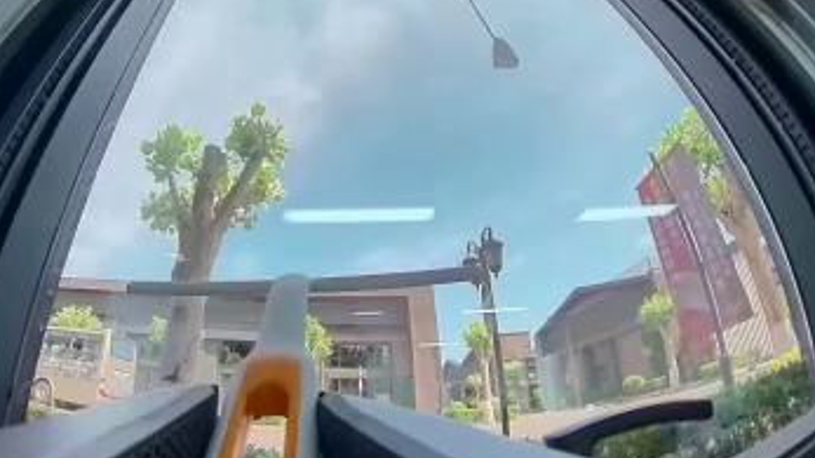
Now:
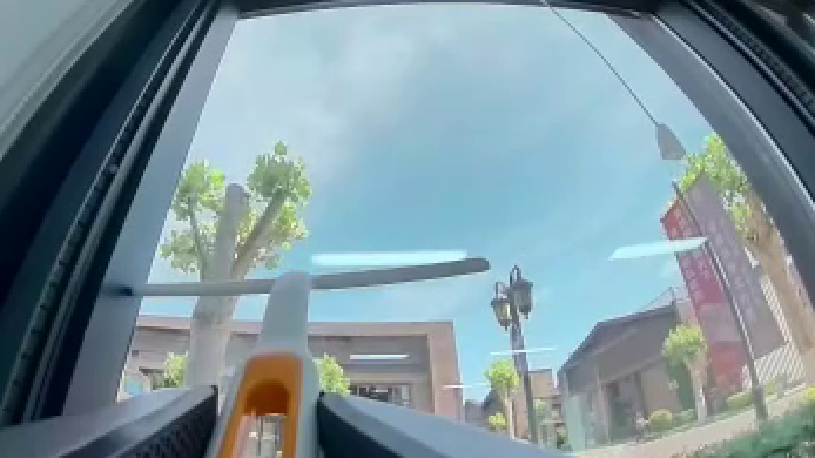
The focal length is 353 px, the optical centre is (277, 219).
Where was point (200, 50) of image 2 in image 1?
[128, 10]
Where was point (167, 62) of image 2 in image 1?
[91, 24]
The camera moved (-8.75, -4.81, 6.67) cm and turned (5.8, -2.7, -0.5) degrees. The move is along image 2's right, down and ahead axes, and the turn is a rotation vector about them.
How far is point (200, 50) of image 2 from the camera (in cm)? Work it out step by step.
In image 1: (128, 10)
Lens distortion: too large to triangulate
Depth ≈ 38.7 cm
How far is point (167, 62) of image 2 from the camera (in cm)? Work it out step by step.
In image 1: (91, 24)
Lens distortion: too large to triangulate
Depth ≈ 32.9 cm
